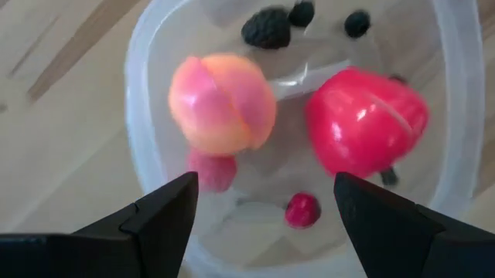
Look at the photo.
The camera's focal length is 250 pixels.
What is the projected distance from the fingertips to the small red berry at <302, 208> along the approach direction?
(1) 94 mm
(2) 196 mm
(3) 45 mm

(3) 45 mm

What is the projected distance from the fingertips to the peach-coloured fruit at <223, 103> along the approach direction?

12 mm

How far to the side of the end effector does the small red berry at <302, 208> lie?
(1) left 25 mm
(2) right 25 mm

(2) right 25 mm

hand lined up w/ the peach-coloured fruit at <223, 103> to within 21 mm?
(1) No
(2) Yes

(1) No

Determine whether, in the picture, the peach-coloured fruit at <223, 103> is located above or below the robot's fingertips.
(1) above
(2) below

(1) above

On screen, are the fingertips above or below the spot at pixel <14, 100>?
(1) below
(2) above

(1) below

